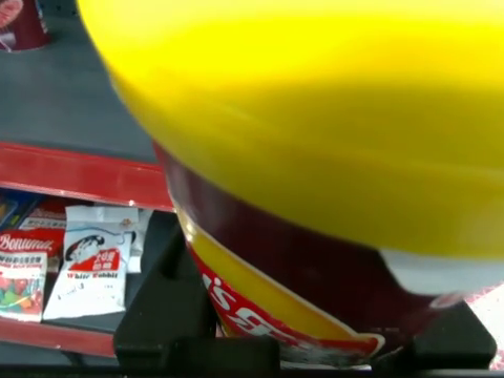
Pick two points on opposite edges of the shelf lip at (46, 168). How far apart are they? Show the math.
Actual size ≈ 3.9 cm
Edge pixels: (43, 192), (49, 149)
Size in pixels = √((49 − 43)² + (192 − 149)²) = 43 px
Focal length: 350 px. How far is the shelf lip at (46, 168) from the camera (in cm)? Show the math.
Distance from the camera = focal length × actual size ÷ size in pixels = 350 × 3.9 ÷ 43 = 31.7 cm
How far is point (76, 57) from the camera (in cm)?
42.5
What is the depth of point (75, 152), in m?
0.30
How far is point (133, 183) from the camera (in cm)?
29.8
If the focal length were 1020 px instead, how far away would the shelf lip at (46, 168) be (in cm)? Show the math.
Distance from the camera = focal length × actual size ÷ size in pixels = 1020 × 3.9 ÷ 43 = 92.5 cm
